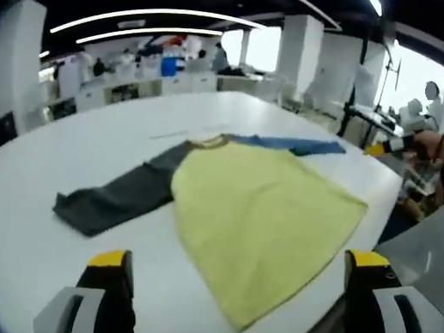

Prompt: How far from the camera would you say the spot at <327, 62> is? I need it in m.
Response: 3.80 m

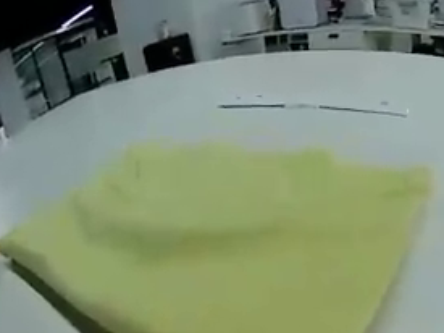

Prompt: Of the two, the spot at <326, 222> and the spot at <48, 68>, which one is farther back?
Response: the spot at <48, 68>

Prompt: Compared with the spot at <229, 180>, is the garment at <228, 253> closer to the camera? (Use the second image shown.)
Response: yep

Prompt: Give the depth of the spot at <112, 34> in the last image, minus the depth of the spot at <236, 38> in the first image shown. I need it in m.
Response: -1.96 m

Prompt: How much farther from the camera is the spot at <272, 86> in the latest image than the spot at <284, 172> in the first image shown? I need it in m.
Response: 0.22 m

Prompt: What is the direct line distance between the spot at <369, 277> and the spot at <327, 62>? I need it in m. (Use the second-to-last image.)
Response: 5.52 m

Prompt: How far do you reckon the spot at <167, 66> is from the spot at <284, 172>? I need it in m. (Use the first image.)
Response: 2.39 m

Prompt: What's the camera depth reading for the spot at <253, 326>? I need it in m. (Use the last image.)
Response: 0.14 m

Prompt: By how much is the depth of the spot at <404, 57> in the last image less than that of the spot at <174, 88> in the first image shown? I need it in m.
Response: 1.42 m

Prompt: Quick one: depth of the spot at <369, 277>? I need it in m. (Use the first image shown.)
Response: 0.05 m

